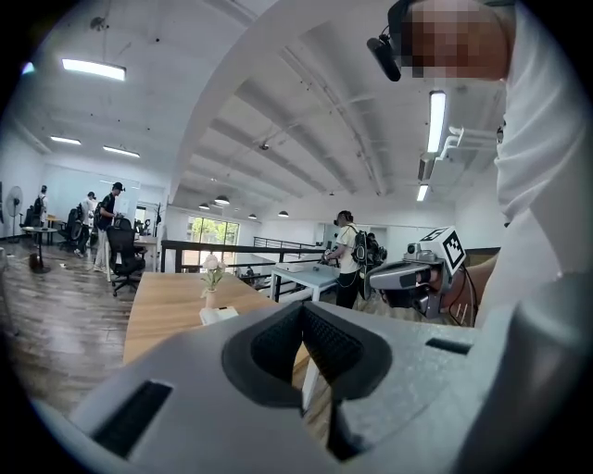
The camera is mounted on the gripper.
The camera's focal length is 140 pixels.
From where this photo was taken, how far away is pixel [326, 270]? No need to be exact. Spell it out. two hundred eight centimetres
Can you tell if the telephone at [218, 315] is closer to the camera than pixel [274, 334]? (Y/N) N
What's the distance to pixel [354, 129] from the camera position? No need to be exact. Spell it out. two hundred twenty-three centimetres
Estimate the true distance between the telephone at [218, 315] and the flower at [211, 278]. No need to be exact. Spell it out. twenty centimetres
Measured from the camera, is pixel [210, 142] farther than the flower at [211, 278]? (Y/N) Y
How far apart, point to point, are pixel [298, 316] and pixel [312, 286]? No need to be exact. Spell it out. one hundred forty-three centimetres
